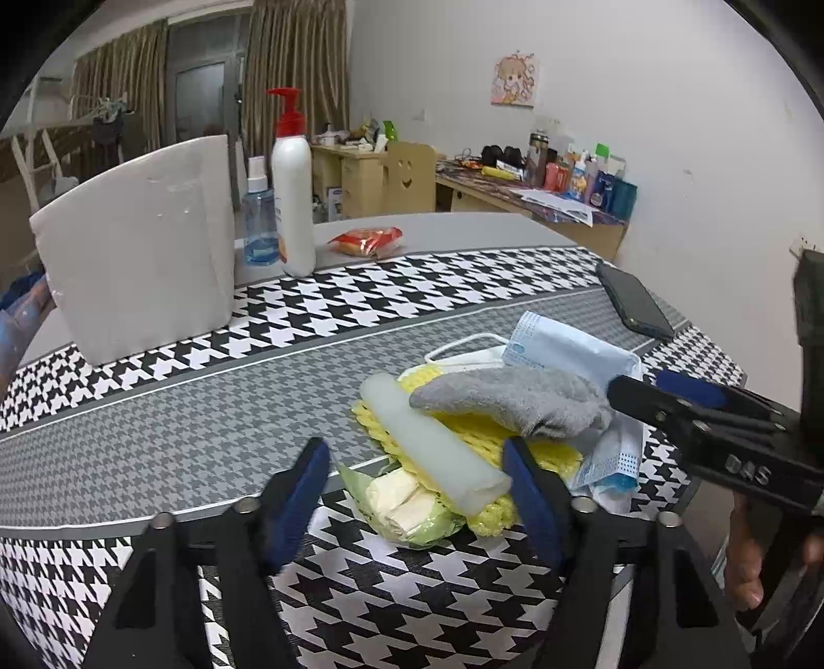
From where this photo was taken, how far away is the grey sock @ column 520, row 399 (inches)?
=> 5.1 in.
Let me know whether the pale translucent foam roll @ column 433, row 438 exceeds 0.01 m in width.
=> Yep.
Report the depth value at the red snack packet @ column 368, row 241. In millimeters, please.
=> 337 mm.
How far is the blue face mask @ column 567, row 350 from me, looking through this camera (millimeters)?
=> 185 mm.
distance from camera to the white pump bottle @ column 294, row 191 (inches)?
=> 9.7 in.
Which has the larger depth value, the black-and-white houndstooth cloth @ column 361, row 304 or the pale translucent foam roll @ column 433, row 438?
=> The black-and-white houndstooth cloth.
